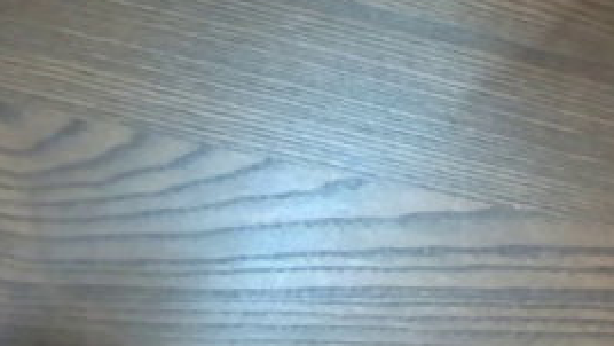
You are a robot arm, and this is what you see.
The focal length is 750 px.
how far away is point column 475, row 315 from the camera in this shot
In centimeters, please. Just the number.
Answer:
37.6
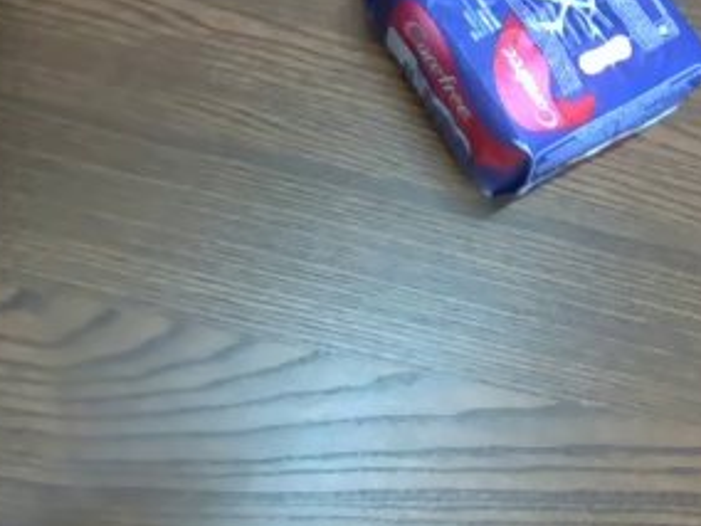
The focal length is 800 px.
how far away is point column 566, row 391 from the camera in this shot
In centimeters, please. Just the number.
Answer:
38.2
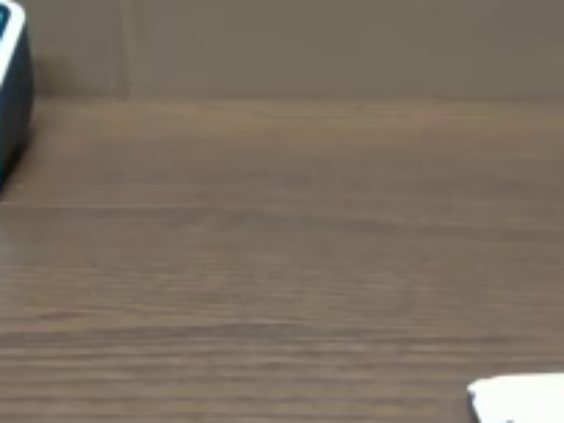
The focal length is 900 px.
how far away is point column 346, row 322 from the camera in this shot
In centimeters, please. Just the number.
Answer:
41.9
